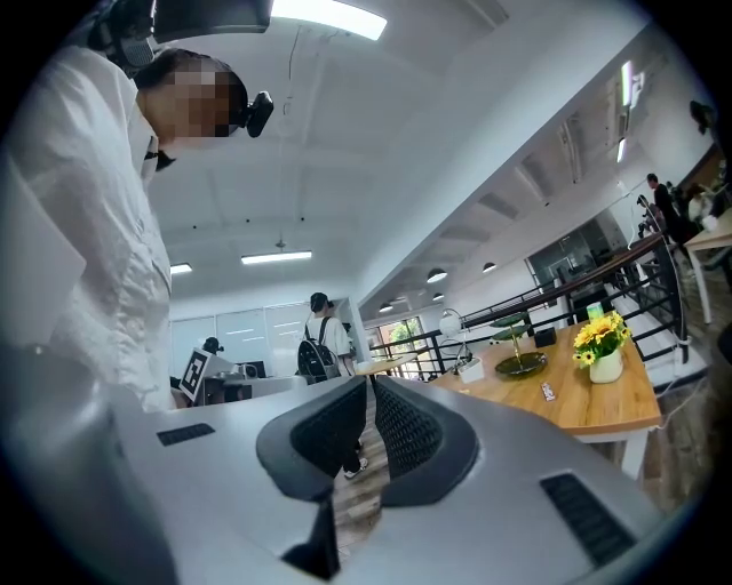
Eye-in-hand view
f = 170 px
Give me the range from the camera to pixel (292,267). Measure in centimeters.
The depth is 404.2 cm.
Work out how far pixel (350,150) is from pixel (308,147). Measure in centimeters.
Looks like 66.4 cm.
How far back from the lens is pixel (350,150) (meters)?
It's roughly 2.290 m from the lens.
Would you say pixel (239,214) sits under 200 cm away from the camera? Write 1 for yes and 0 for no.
0
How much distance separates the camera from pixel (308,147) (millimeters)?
2062 mm, roughly.
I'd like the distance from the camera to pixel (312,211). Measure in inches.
Roughly 126.9 in.
